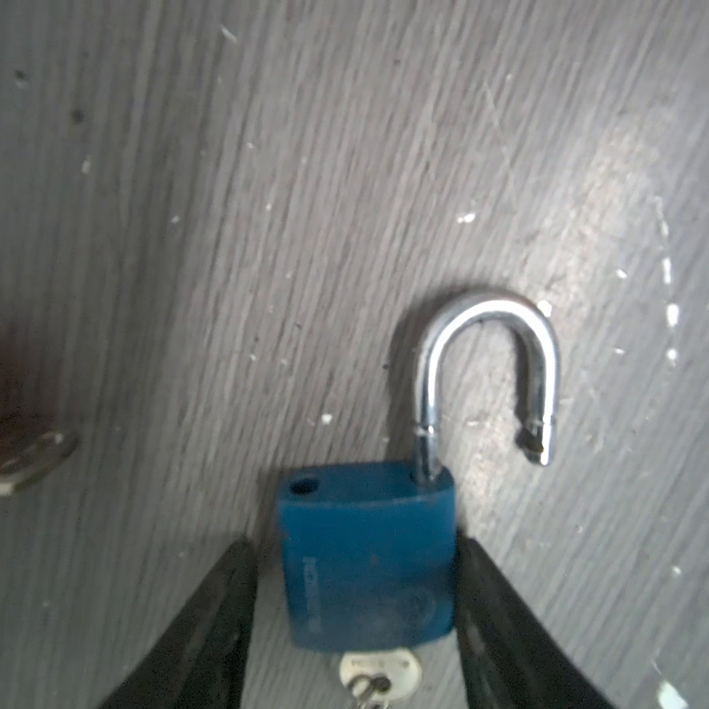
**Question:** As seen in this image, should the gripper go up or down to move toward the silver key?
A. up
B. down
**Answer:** B

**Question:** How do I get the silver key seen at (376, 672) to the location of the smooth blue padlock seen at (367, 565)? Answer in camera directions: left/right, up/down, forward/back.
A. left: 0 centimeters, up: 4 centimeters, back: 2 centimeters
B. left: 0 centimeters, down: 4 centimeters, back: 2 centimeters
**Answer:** A

